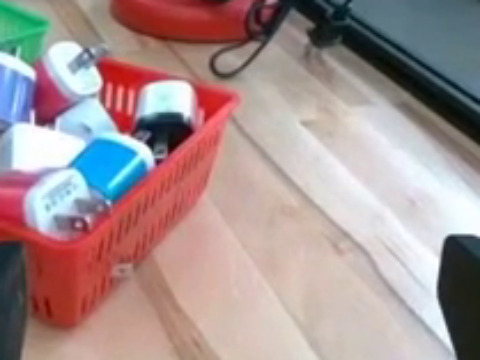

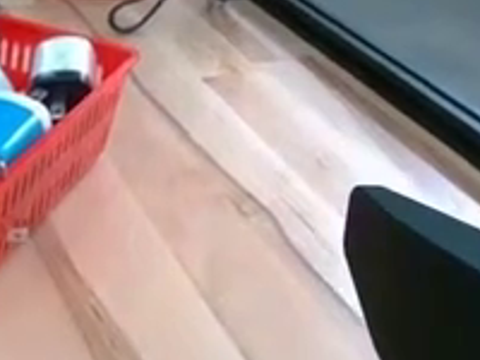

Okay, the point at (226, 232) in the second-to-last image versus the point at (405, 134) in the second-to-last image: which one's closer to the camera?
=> point at (226, 232) in the second-to-last image
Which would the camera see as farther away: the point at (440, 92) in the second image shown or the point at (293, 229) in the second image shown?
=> point at (440, 92) in the second image shown
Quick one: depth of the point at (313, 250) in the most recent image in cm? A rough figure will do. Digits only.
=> 37
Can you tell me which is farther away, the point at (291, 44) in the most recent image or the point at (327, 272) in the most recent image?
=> point at (291, 44) in the most recent image
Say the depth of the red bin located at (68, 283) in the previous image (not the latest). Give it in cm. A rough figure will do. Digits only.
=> 28
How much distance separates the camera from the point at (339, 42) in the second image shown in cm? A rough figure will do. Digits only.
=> 53
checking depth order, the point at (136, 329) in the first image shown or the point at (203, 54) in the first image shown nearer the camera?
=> point at (136, 329) in the first image shown
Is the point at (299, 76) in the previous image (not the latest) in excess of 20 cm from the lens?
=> yes
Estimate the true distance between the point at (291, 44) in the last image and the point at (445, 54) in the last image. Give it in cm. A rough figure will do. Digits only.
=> 216
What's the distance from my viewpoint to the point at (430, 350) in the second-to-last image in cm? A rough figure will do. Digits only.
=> 32
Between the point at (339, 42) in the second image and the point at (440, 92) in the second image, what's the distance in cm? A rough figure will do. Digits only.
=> 8
